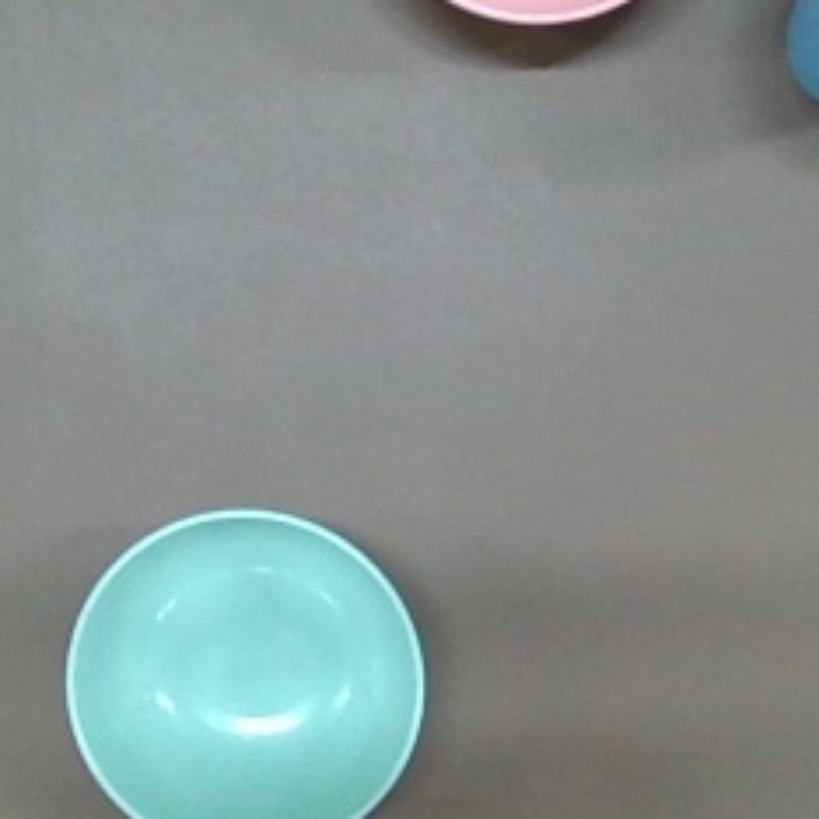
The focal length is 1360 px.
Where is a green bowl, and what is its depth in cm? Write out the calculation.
Position in the image: (243, 656)
Opposite edges: (68, 684), (421, 684)
Span in the image = 421 − 68 = 353 px
Real span ≈ 13.9 cm
Distance from the camera = focal length × real span ÷ span in the image = 1360 × 13.9 ÷ 353 = 53.6 cm
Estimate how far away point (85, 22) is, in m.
0.535
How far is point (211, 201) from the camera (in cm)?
54.4
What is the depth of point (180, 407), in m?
0.554
